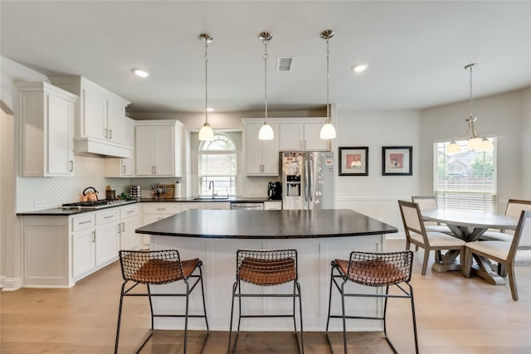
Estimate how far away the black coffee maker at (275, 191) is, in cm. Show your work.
Edges: (274, 181), (274, 200)
Real size ≈ 36.2 cm
Apparent size = 200 - 181 = 19 px
Focal length ≈ 230 px
Depth = focal length · real size / apparent size = 230 · 36.2 / 19 = 438.2 cm
